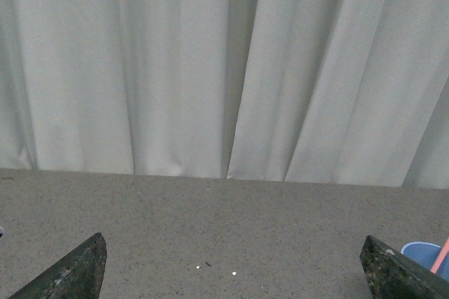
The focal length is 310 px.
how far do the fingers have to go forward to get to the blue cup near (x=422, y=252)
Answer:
About 20.3 centimetres
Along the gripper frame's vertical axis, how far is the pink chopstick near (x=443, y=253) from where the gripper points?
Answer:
Down by 17.9 centimetres
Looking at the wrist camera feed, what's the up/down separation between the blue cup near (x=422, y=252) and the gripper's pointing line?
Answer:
Down by 18.7 centimetres
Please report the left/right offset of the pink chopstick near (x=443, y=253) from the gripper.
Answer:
Right by 27.4 centimetres
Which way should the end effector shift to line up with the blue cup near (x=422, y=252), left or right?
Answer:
Right
